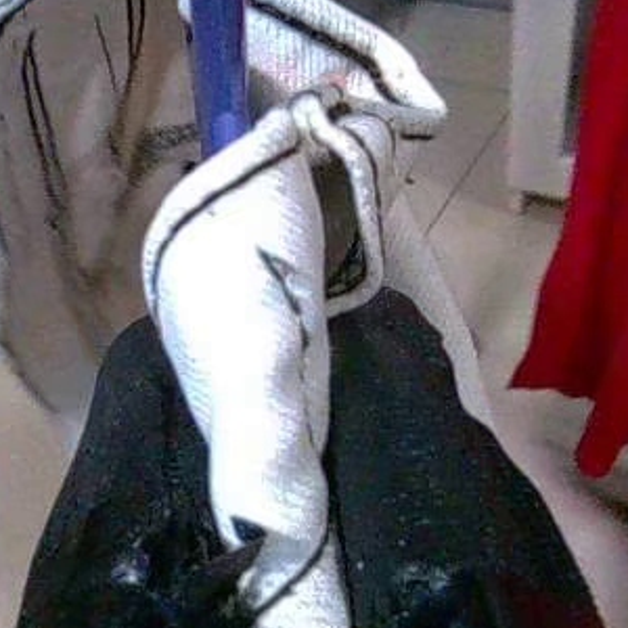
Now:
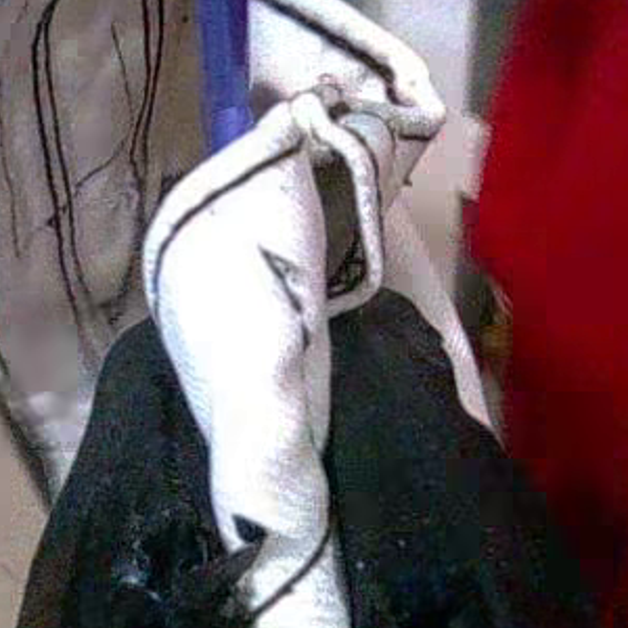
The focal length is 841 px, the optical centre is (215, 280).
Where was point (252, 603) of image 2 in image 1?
moved
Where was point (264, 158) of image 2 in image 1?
moved
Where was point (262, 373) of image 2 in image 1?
moved
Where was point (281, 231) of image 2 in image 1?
moved
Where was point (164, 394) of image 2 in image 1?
on the gripper
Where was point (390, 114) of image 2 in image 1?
on the gripper
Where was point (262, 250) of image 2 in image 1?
moved
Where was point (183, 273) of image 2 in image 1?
moved
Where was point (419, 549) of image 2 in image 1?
on the gripper
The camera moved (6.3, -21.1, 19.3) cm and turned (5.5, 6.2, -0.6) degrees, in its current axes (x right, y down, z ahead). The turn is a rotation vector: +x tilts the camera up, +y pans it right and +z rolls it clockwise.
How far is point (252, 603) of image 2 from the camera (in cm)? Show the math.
Match in image 1: it moved, so can't triangulate
Estimated depth ~ 6.0 cm
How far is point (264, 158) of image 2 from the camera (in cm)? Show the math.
Match in image 1: it moved, so can't triangulate
Estimated depth ~ 6.5 cm
